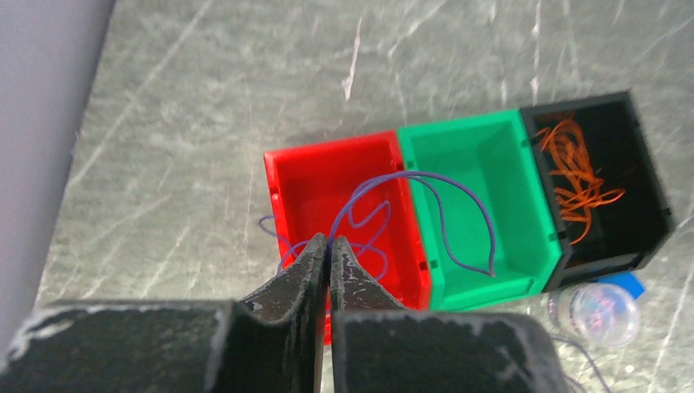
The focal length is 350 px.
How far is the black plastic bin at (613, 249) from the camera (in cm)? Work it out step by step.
Physical span ≈ 18.1 cm
Opposite edges: (584, 99), (611, 273)
Apparent span = √((611 − 584)² + (273 − 99)²) = 176 px
Distance = focal length × physical span / apparent span = 350 × 18.1 / 176 = 36.0 cm
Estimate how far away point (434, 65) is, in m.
0.420
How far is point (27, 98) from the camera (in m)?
0.336
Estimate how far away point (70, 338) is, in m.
0.032
